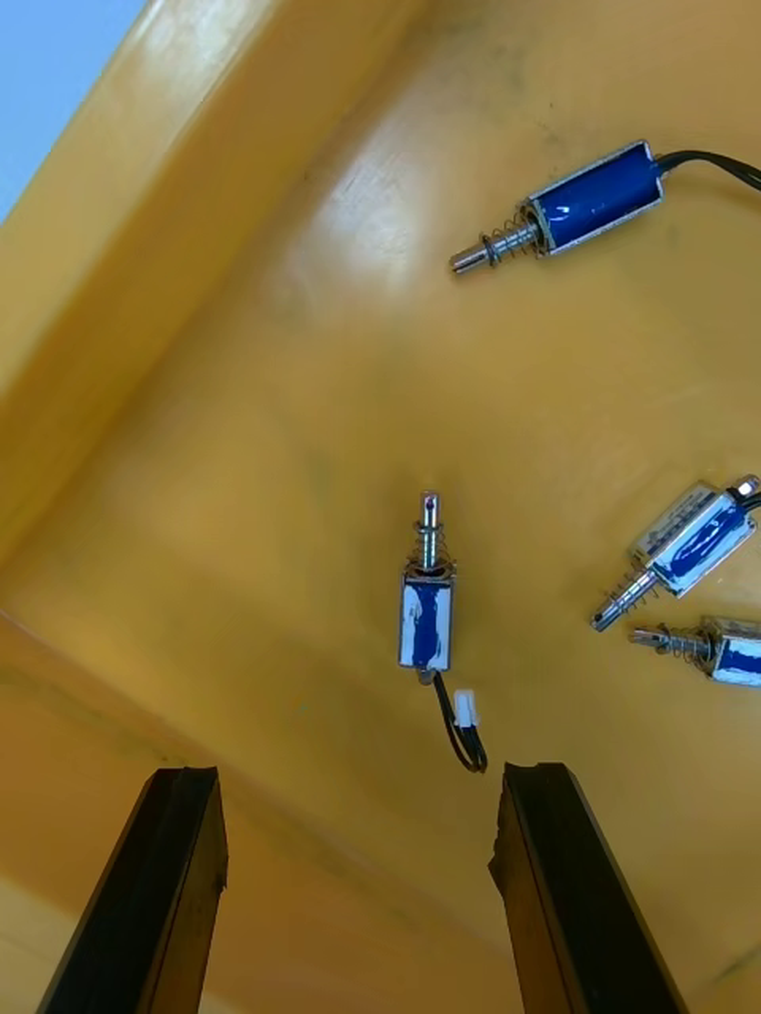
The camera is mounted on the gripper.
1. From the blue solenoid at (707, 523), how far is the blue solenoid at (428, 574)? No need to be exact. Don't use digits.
three inches
